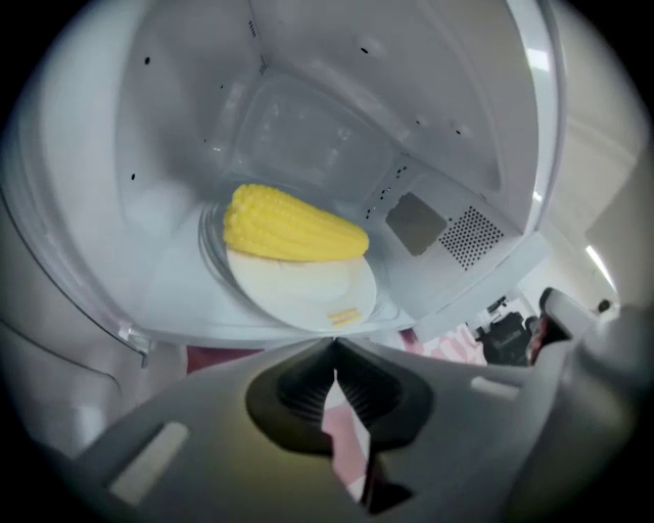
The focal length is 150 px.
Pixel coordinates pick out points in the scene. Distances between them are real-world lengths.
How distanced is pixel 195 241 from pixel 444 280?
27.7 centimetres

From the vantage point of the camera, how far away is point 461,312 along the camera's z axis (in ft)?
0.585

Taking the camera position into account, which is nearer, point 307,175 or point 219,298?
point 219,298

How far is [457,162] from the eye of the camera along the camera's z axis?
148mm

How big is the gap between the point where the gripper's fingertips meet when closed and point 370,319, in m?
0.061

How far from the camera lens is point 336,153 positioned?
0.824 ft

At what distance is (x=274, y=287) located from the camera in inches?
4.40

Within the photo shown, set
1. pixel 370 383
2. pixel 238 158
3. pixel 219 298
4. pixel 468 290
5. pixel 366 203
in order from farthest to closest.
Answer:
pixel 366 203 > pixel 238 158 > pixel 468 290 > pixel 219 298 > pixel 370 383

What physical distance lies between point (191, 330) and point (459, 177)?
0.326 meters

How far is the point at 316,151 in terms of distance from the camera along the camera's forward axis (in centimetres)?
24.0

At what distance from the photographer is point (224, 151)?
0.565ft

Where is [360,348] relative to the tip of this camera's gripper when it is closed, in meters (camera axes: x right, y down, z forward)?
(0.010, -0.002, -0.027)

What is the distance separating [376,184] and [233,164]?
11.20 inches

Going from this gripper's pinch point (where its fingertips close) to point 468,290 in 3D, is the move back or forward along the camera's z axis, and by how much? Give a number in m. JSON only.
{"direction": "forward", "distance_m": 0.057}

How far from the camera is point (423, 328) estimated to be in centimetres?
21.9

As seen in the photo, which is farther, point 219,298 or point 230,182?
point 230,182

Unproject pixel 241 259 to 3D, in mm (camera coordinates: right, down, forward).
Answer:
(-63, -1, 103)

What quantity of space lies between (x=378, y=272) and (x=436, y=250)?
9.1cm

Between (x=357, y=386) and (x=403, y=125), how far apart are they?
31.0 centimetres

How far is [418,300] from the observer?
0.200 metres

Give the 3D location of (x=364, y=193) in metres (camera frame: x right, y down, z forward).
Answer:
(0.079, -0.153, 0.325)

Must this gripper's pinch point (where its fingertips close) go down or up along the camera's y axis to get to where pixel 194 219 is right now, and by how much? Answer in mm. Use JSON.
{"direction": "up", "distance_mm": 93}

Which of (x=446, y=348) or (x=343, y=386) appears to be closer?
(x=343, y=386)

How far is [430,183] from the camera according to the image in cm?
21.2

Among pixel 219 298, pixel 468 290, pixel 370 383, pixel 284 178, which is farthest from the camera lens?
pixel 284 178

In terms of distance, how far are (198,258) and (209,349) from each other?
0.074 meters

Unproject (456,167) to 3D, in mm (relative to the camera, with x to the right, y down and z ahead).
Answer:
(174, -130, 155)
